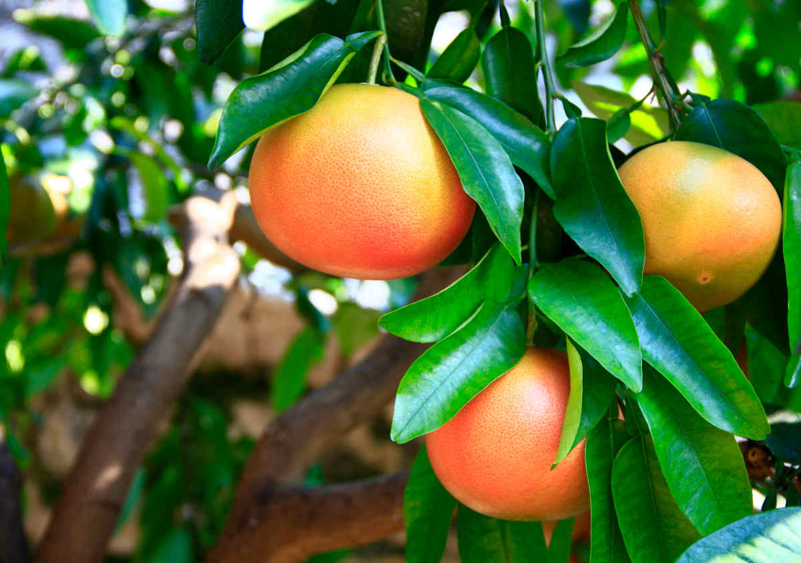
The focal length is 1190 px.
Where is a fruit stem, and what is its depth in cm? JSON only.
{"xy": [532, 268], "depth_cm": 64.8}
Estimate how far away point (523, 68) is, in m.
0.722
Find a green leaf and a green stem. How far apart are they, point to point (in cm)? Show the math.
Green leaf: at (596, 202), depth ≈ 63.9 cm
Green stem: at (376, 58), depth ≈ 66.5 cm
Offset in the image plane ≈ 14.4 cm
Depth offset = 66.5 − 63.9 = 2.6 cm
Straight-line distance = √(offset in the image plane² + depth offset²) = √(14.4² + 2.6²) = 14.6 cm
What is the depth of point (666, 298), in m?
0.630
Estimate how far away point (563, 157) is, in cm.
65.6
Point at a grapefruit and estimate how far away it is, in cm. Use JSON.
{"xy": [359, 187], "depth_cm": 61.5}
